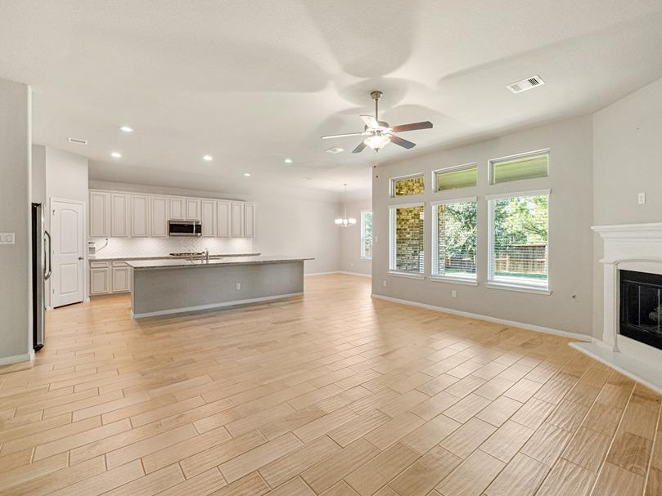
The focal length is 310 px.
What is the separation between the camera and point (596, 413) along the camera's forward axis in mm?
2427

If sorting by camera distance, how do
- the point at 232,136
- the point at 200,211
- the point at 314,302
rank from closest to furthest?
the point at 232,136 → the point at 314,302 → the point at 200,211

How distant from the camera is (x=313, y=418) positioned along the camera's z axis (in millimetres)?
2400

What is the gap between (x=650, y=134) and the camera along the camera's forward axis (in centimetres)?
321

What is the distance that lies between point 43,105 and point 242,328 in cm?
394

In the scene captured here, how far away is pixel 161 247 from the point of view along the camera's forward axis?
862 centimetres

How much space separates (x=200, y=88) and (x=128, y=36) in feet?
3.10

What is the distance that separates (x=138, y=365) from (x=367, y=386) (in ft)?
8.04

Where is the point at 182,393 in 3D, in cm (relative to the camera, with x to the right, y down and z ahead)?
(-129, 127, 282)

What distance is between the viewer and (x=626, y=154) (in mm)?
3501

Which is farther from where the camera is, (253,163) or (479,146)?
(253,163)

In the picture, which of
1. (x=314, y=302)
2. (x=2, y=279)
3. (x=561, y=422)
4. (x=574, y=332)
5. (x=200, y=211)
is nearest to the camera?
(x=561, y=422)

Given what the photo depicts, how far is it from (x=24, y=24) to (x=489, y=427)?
473 cm

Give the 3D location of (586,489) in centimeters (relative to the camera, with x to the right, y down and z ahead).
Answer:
(139, 132, 170)

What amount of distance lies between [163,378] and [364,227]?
901 centimetres

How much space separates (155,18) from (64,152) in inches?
217

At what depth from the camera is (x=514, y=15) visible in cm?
221

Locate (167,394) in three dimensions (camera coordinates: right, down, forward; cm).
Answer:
(-142, 127, 281)

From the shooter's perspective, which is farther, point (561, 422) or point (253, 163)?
point (253, 163)

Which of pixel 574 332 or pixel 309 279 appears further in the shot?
pixel 309 279

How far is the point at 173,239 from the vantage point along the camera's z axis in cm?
877

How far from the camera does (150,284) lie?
5.57m

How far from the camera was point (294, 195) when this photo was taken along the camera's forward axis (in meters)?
10.7
